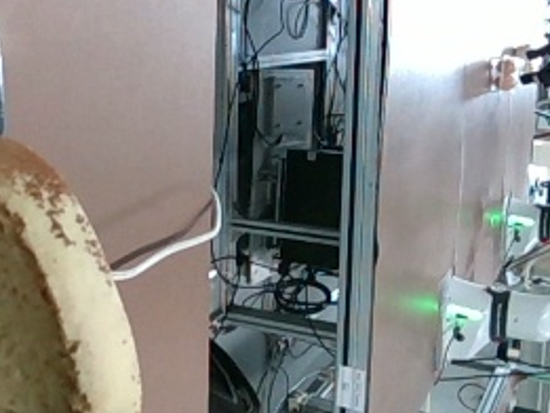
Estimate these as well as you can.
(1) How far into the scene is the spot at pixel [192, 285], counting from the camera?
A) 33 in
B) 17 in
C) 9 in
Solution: A
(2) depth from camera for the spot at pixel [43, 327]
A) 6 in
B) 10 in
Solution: A
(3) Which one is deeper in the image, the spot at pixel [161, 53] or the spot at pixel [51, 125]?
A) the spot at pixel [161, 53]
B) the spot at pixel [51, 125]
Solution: A
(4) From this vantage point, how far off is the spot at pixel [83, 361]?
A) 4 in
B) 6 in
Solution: B
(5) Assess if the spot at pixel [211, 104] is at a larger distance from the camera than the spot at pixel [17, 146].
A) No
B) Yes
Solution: B
